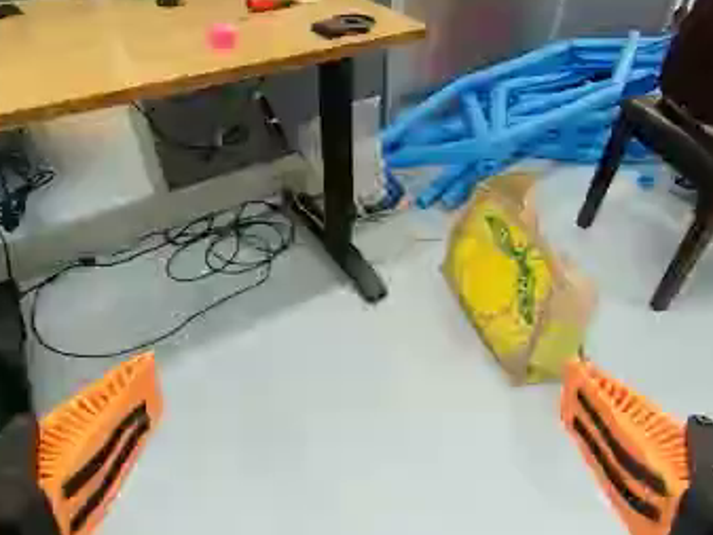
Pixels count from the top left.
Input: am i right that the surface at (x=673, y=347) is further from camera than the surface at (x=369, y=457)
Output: yes
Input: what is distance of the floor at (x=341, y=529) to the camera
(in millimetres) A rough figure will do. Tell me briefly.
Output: The floor at (x=341, y=529) sits about 958 mm away.
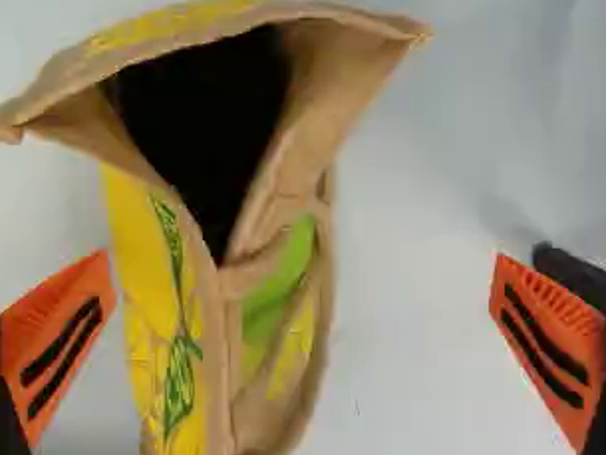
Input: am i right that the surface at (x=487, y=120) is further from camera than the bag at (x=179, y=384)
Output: yes
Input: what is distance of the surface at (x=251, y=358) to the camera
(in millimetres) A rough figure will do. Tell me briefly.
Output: The surface at (x=251, y=358) sits about 381 mm away.
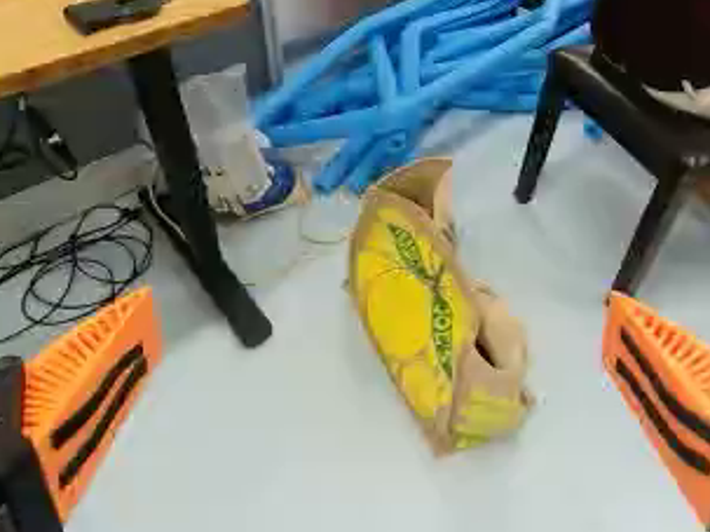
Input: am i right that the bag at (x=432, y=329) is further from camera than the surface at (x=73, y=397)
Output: yes
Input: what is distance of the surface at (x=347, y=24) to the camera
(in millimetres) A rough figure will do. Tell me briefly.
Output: The surface at (x=347, y=24) sits about 1672 mm away.
